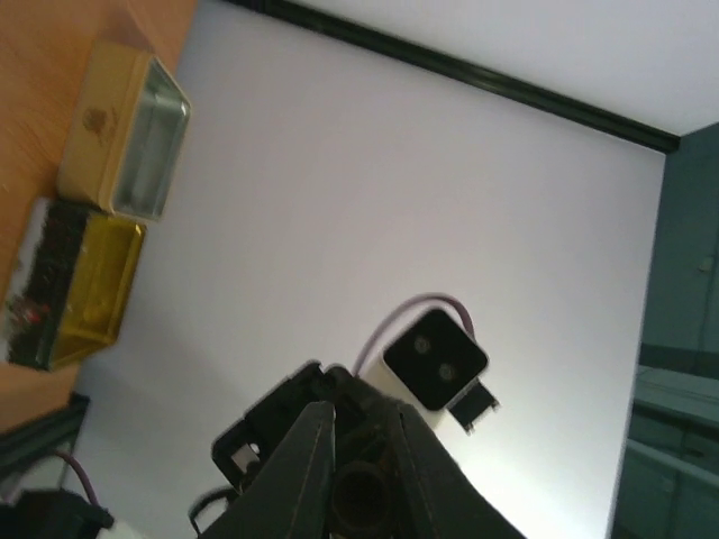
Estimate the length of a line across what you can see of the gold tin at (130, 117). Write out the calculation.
Actual size ~ 17.3 cm
Edge pixels: (105, 209), (149, 53)
Apparent size = sqrt((149 - 105)**2 + (209 - 53)**2) = 162 px
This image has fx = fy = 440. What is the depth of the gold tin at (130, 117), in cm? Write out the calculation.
Distance = focal length * actual size / apparent size = 440 * 17.3 / 162 = 47.0 cm
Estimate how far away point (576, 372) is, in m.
0.804
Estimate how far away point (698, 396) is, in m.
2.275
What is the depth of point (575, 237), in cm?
82.6
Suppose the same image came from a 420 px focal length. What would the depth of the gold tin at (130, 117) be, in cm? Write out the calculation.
Distance = focal length * actual size / apparent size = 420 * 17.3 / 162 = 44.9 cm
